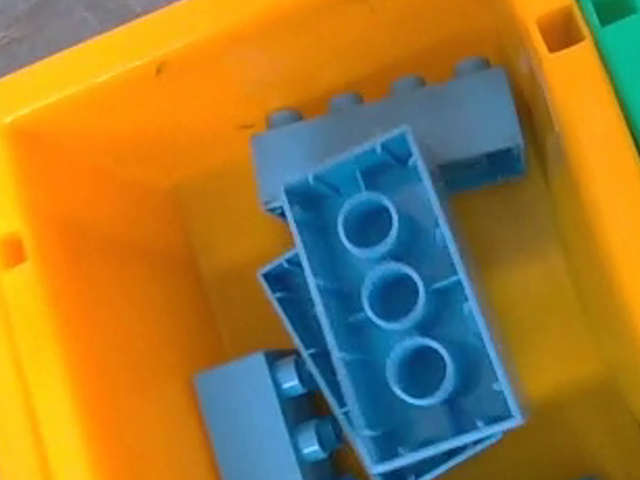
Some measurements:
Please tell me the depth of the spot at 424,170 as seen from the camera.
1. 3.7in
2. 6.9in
2.
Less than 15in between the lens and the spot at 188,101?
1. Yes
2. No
1.
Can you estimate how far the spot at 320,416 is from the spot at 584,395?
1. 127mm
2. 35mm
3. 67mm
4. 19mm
3.
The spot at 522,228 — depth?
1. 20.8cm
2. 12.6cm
1.
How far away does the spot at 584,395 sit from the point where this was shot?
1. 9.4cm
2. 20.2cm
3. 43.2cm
2.
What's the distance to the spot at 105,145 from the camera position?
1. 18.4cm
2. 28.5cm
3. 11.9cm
1.
